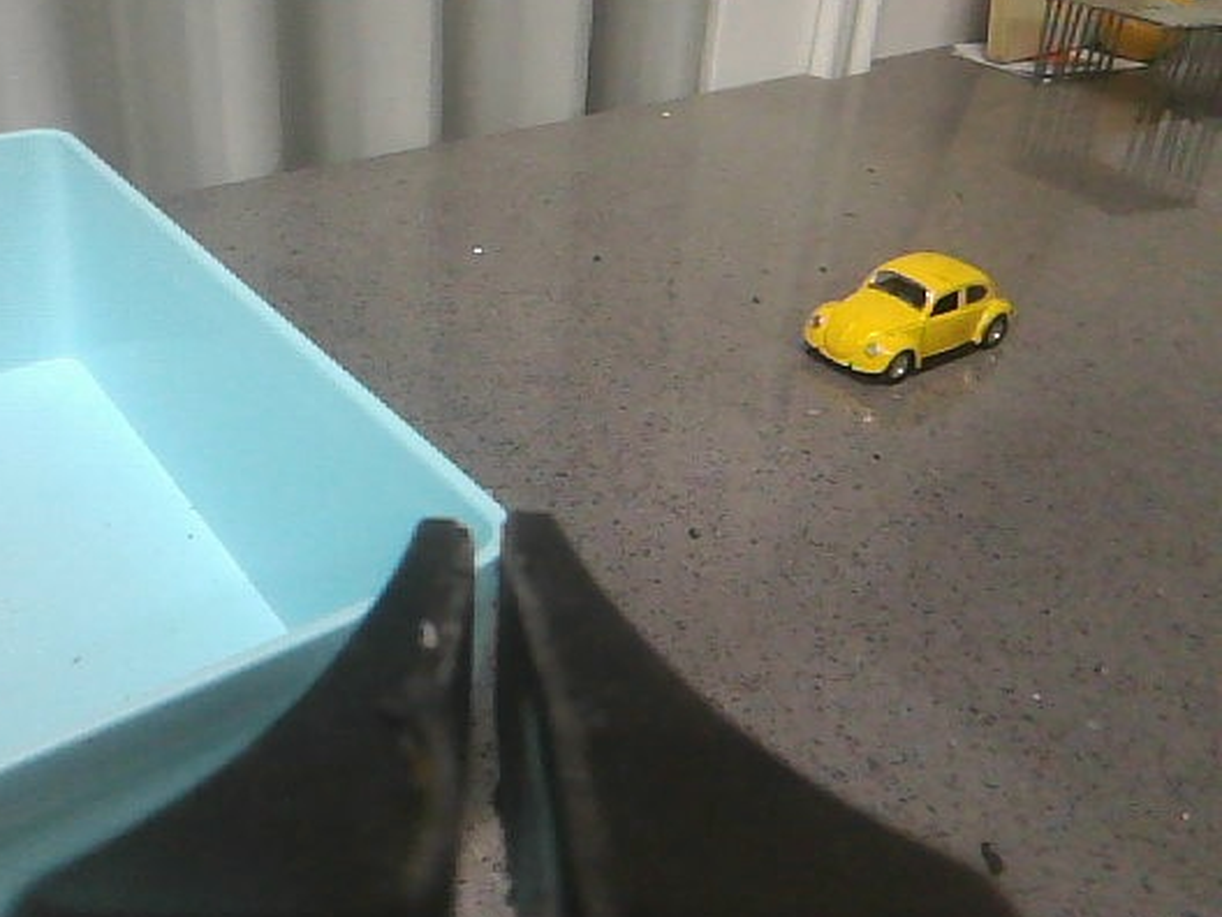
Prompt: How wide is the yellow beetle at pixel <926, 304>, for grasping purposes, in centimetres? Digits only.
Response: 5.1

